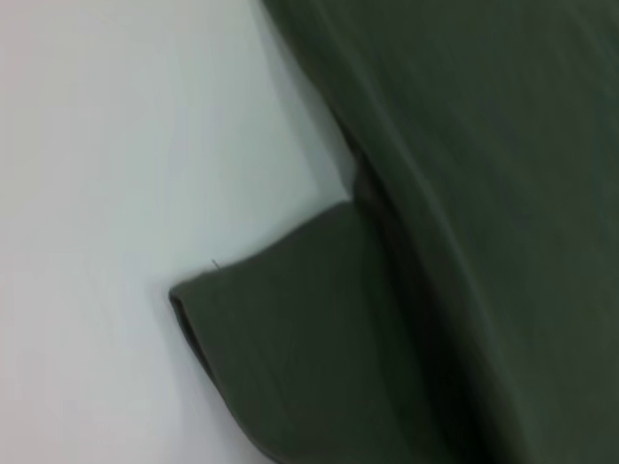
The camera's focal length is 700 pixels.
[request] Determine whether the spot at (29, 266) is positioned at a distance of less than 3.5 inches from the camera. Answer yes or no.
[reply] No
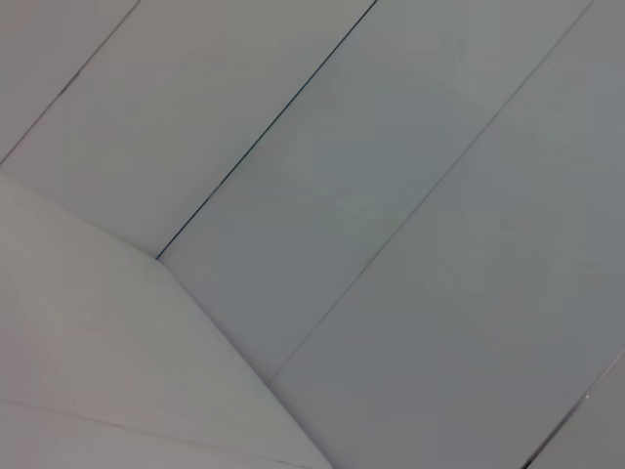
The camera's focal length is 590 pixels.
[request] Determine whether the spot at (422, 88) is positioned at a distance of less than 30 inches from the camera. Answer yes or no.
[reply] No
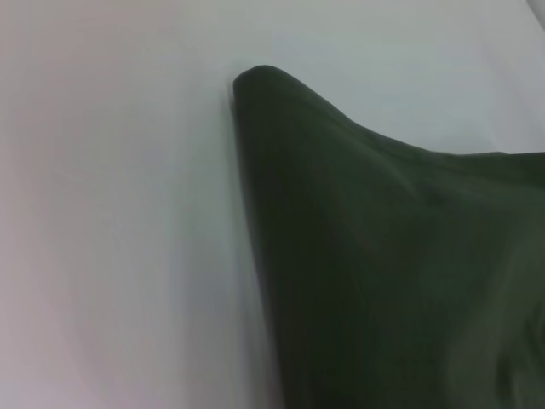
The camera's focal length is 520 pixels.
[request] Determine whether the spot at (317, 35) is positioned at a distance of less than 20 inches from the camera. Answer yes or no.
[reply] Yes
